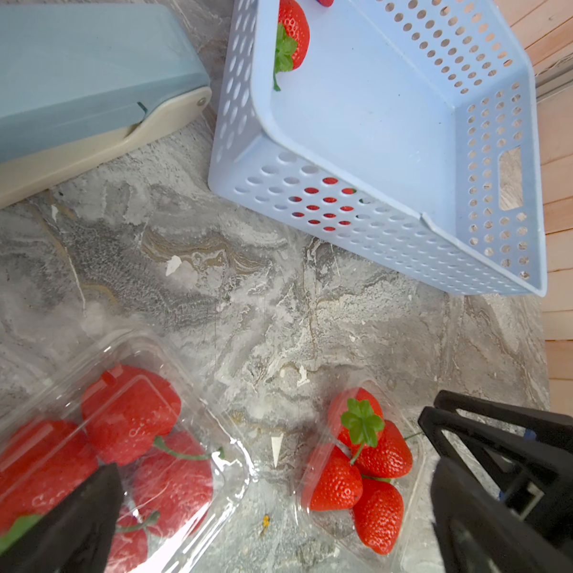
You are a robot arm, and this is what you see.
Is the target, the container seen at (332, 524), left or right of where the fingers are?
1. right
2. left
1. right

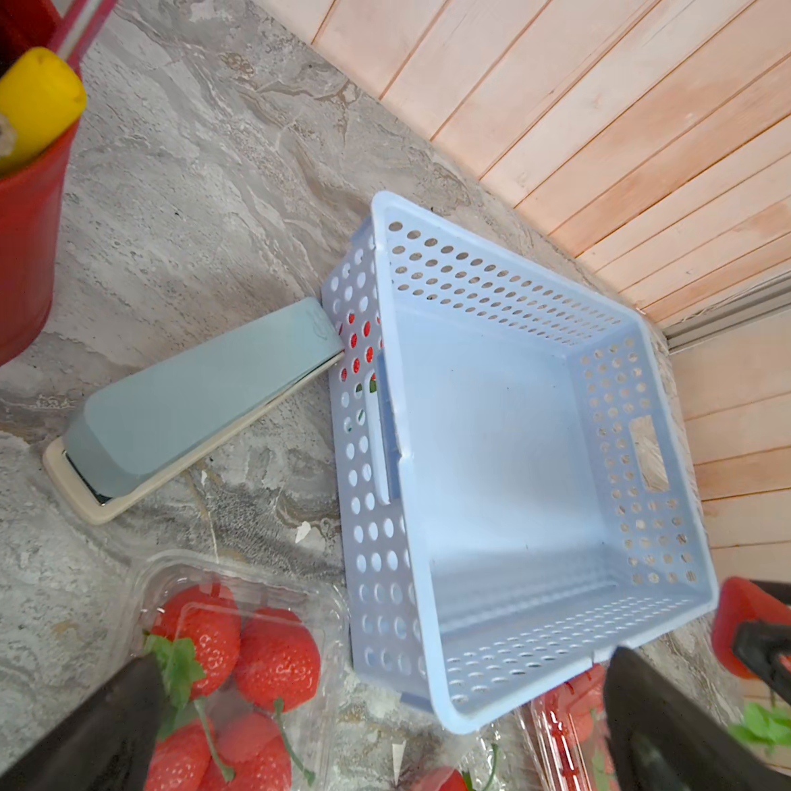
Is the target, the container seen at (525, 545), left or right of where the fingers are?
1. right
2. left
1. right

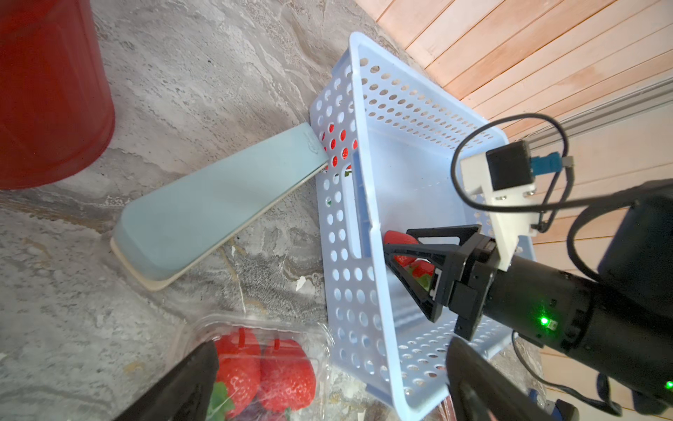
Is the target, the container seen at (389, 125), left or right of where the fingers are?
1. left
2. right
2. right

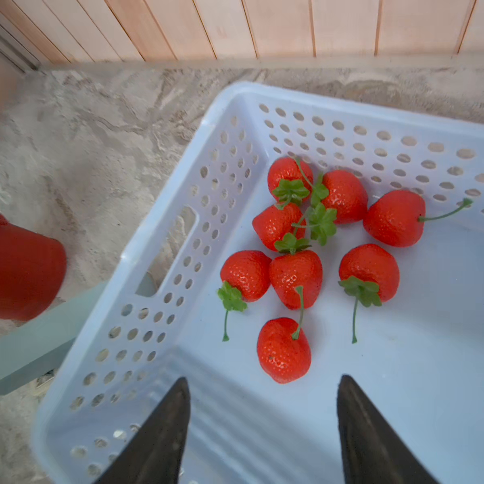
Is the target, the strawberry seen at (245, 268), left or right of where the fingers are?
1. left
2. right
1. left

